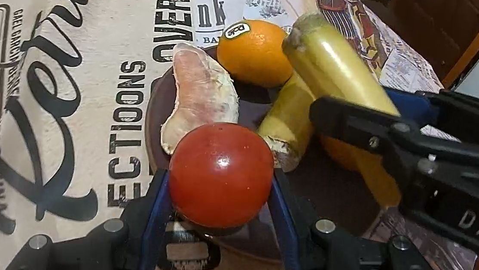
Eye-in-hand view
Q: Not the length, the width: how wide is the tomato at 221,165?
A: 4 centimetres
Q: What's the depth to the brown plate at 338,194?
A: 17 centimetres
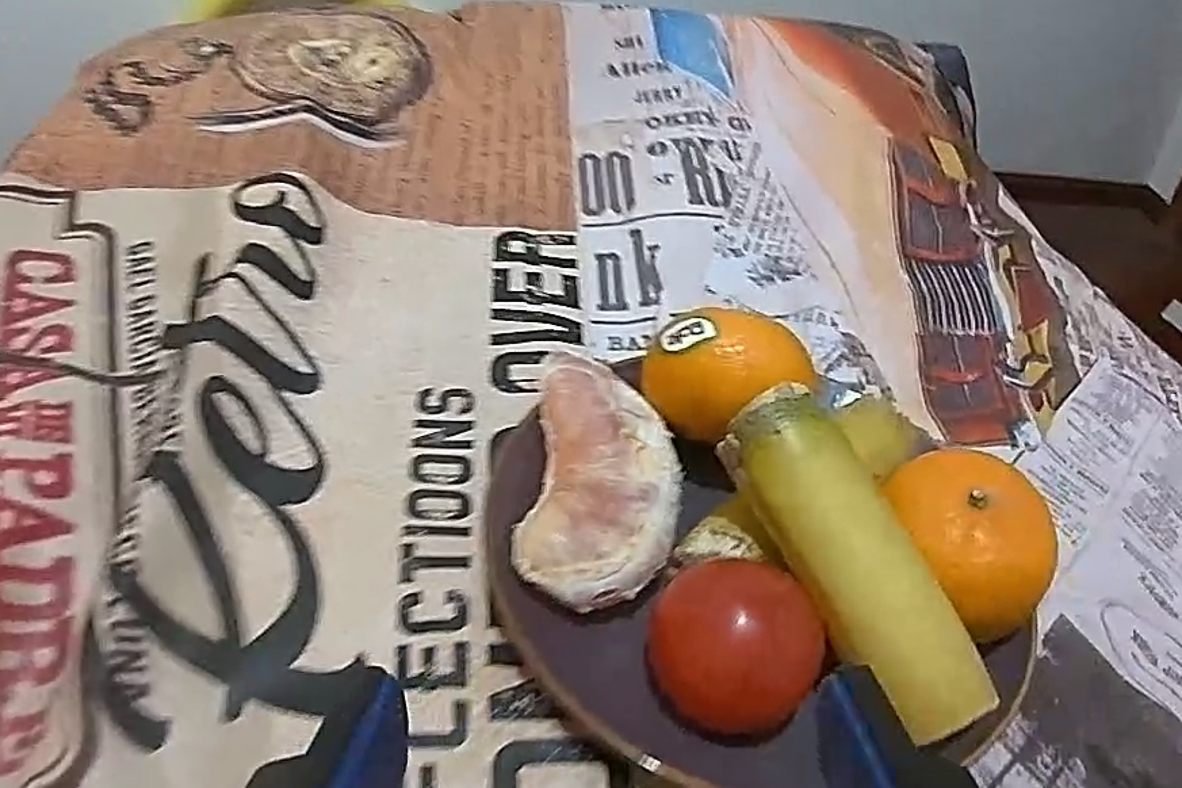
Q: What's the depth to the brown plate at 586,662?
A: 23 centimetres
